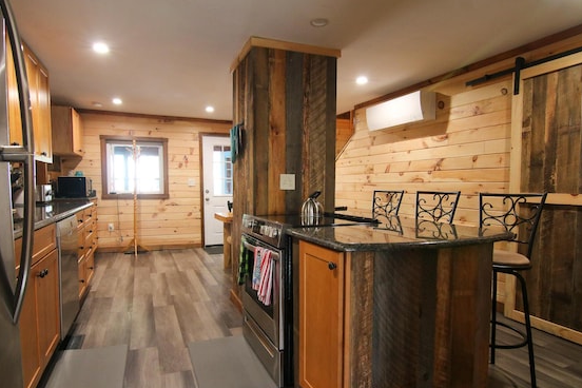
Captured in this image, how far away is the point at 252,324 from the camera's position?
239 cm

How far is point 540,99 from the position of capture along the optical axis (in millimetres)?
2835

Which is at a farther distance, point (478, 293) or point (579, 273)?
point (579, 273)

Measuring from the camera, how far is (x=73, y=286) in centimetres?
257

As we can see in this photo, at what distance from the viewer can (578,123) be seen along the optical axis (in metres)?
2.60

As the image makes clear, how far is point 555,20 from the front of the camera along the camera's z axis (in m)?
2.57

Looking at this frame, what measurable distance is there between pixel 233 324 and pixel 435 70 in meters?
3.22

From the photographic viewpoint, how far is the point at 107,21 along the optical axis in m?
2.37

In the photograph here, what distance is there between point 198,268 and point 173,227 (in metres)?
1.57

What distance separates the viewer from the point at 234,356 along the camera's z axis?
7.41 feet

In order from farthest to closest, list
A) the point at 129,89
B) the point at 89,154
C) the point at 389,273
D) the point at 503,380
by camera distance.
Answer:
the point at 89,154 > the point at 129,89 > the point at 503,380 > the point at 389,273

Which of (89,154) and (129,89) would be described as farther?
(89,154)

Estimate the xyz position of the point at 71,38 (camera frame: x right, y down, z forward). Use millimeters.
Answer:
(-1777, -1255, 2636)

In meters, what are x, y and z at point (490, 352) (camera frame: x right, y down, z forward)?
(1.41, 1.12, 2.42)

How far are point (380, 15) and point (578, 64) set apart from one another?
1.54 m

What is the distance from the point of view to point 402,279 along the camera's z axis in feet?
4.90

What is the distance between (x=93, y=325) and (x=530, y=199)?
12.4 ft

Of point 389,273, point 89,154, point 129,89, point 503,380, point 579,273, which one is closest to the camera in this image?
point 389,273

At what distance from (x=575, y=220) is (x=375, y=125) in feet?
7.50

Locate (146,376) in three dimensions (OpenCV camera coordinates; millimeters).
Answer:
(-895, 1128, 1998)

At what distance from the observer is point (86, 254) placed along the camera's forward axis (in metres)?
3.44

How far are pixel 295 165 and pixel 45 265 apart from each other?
6.33 feet
